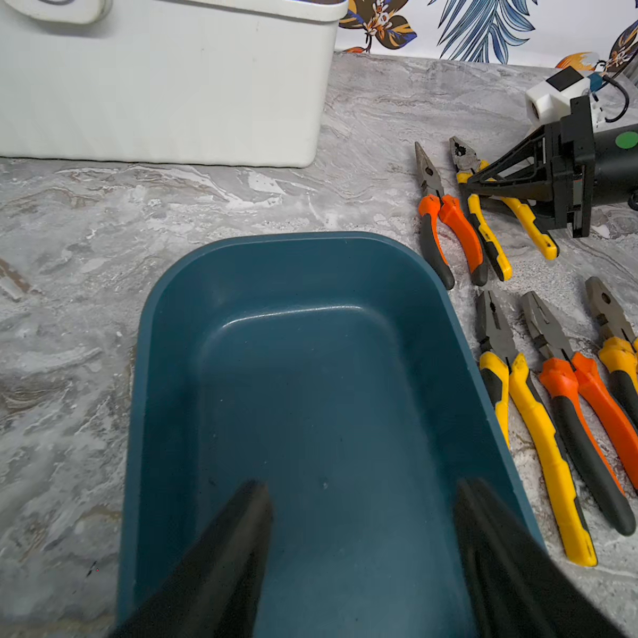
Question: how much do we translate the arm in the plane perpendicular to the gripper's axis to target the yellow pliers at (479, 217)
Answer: right: 4.3 in, up: 0.1 in

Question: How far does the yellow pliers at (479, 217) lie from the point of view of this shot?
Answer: 13.1 in

